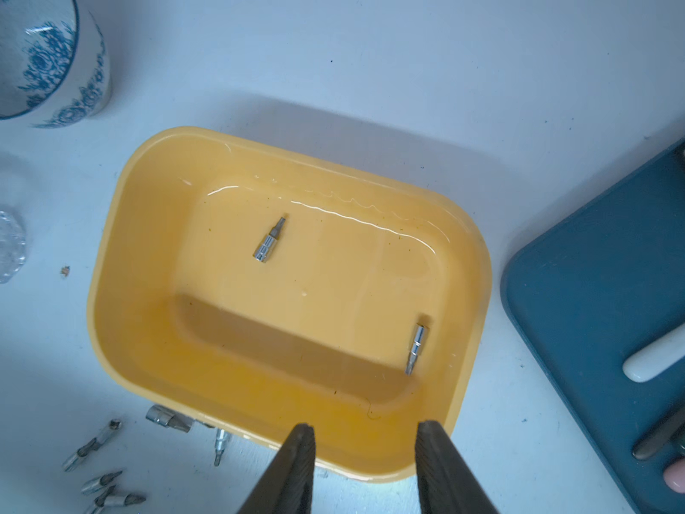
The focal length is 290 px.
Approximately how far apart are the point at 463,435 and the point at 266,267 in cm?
20.1

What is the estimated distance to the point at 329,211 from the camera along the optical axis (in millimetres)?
239

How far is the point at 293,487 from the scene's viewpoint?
0.07 m

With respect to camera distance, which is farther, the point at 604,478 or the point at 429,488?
the point at 604,478

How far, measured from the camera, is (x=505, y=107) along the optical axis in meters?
0.24

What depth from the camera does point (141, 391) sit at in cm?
18.6

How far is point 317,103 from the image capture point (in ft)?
0.82

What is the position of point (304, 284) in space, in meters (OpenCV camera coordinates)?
(-0.031, 0.021, 0.237)

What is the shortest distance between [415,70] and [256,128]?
0.14 meters

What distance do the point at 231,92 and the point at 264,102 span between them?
0.03 m

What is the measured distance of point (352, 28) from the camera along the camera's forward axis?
0.25 meters

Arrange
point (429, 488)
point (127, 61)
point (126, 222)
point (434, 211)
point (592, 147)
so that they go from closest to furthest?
point (429, 488) < point (434, 211) < point (126, 222) < point (592, 147) < point (127, 61)

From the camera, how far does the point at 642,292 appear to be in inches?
8.56

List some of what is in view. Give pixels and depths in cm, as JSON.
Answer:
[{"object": "storage box", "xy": [126, 311], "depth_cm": 21.8}]

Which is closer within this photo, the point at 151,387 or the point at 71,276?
the point at 151,387

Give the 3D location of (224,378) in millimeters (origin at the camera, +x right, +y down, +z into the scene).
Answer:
(-93, 90, 224)

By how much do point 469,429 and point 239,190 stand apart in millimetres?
261

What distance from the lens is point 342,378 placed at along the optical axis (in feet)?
0.76
